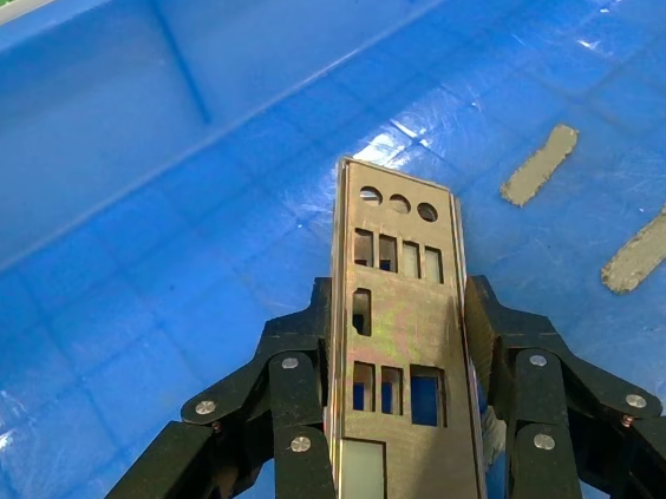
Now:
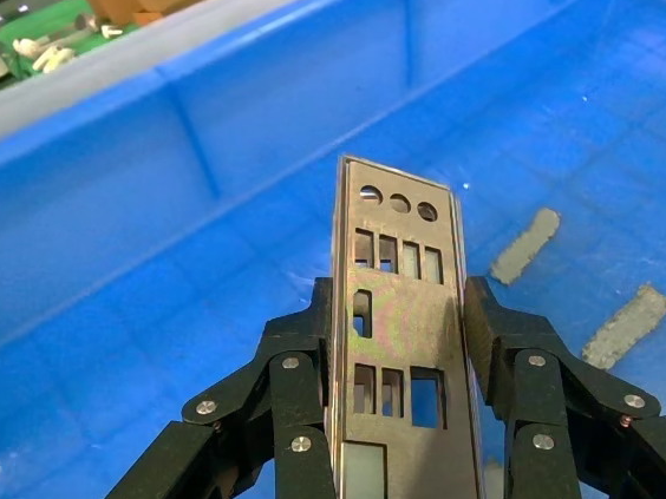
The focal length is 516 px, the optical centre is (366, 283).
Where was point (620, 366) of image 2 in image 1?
[644, 286]
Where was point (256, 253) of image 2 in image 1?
[250, 179]
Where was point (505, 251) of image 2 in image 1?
[518, 171]
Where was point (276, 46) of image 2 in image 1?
out of view
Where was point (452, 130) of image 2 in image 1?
[459, 47]
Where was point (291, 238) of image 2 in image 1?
[286, 164]
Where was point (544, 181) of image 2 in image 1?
[560, 97]
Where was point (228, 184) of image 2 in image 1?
[218, 107]
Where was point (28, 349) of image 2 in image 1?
[12, 284]
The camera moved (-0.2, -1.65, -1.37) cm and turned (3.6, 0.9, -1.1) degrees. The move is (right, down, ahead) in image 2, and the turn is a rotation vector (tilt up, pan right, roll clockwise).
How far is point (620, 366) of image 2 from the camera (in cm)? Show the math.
In image 1: (644, 286)
Lens distortion: small
Corrected for the turn = (644, 286) rotated by (-3.6, -0.9, 1.1) degrees = (634, 324)
Disparity in y = 324 - 366 = -42 px
Pixels from centre = 324 - 283 = 41 px
Depth = (focal length · move down - pixels from centre · move ahead) / disparity = (516 · (-1.65) - 41 · (-1.37)) / (-42) = (-851.4 - (-56.17)) / (-42) = -795.23 / (-42) = 18.9 cm
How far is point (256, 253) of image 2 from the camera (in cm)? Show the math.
In image 1: (250, 179)
Lens distortion: small
Corrected for the turn = (250, 179) rotated by (-3.6, -0.9, 1.1) degrees = (244, 210)
Disparity in y = 210 - 253 = -43 px
Pixels from centre = 210 - 283 = -73 px
Depth = (focal length · move down - pixels from centre · move ahead) / disparity = (516 · (-1.65) - (-73) · (-1.37)) / (-43) = (-851.4 - 100.01) / (-43) = -951.41 / (-43) = 22.1 cm
